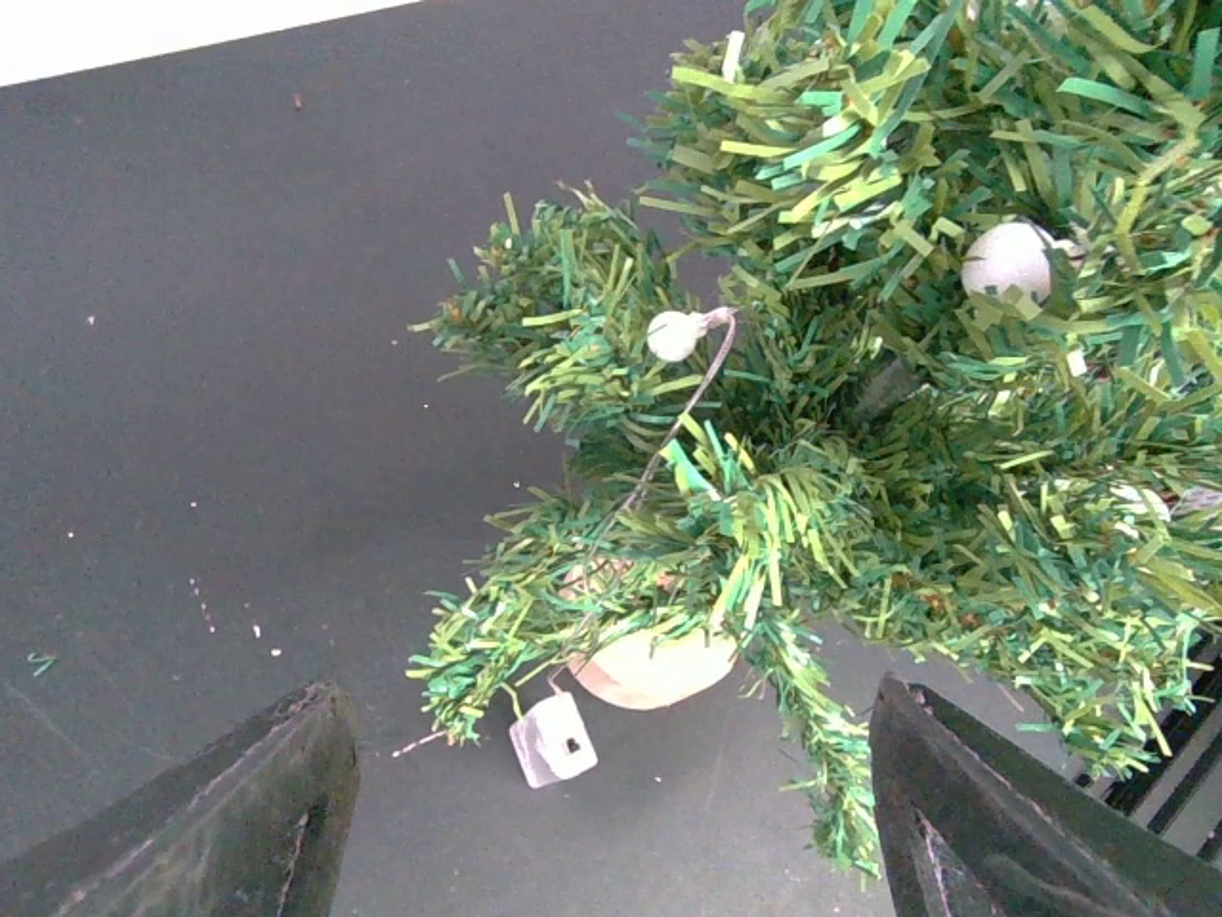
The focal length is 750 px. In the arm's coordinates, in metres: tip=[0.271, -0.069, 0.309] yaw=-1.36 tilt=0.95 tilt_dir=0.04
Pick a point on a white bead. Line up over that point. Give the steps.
White bead: pixel (676, 333)
Spot straight below the gripper: (474, 817)
Gap right in the image ≈ 0.036 m
Gap up in the image ≈ 0.125 m
Image right, in the arm's axes = (cos(yaw), sin(yaw)) = (cos(-1.36), sin(-1.36)) = (0.209, -0.978)
Image up, in the arm's axes = (-sin(yaw), cos(yaw)) = (0.978, 0.209)
Move = gap right * image right + gap up * image up = 0.036 * (0.209, -0.978) + 0.125 * (0.978, 0.209) = (0.130, -0.009) m
Target = tip + move = (0.271, -0.069) + (0.130, -0.009) = (0.401, -0.078) m
Distance to move = sqrt(0.130^2 + (-0.009)^2) = 0.130 m
Lined up to begin with (within 0.02 m)? 0.130 >= 0.02, so no
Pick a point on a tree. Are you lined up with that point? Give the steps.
Tree: pixel (969, 476)
Spot straight below the gripper: (474, 817)
Gap right in the image ≈ 0.091 m
Gap up in the image ≈ 0.062 m
Image right, in the arm's axes = (cos(yaw), sin(yaw)) = (cos(-1.36), sin(-1.36)) = (0.209, -0.978)
Image up, in the arm's axes = (-sin(yaw), cos(yaw)) = (0.978, 0.209)
Move = gap right * image right + gap up * image up = 0.091 * (0.209, -0.978) + 0.062 * (0.978, 0.209) = (0.080, -0.076) m
Target = tip + move = (0.271, -0.069) + (0.080, -0.076) = (0.351, -0.145) m
Distance to move = sqrt(0.080^2 + (-0.076)^2) = 0.110 m
Lined up (within 0.02 m)? 0.110 >= 0.02, so no
